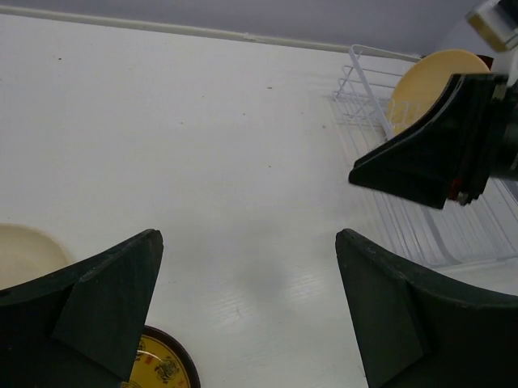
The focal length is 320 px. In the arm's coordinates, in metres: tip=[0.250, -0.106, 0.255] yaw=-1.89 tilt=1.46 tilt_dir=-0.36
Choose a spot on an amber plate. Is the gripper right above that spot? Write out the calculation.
Amber plate: at (163, 366)
Going straight down, the gripper lands at: (186, 326)
Gap right in the image ≈ -0.019 m
Gap up in the image ≈ -0.040 m
Image right, in the arm's axes = (cos(yaw), sin(yaw)) = (cos(-1.89), sin(-1.89)) = (-0.314, -0.949)
Image up, in the arm's axes = (-sin(yaw), cos(yaw)) = (0.949, -0.314)
Move = gap right × image right + gap up × image up = -0.019 × (-0.314, -0.949) + (-0.040) × (0.949, -0.314) = (-0.032, 0.031) m
Goal = tip + move = (0.250, -0.106) + (-0.032, 0.031) = (0.218, -0.075) m
Length of the move = √((-0.032)² + 0.031²) = 0.045 m
Lined up (within 0.02 m)? 0.045 ≥ 0.02, so no
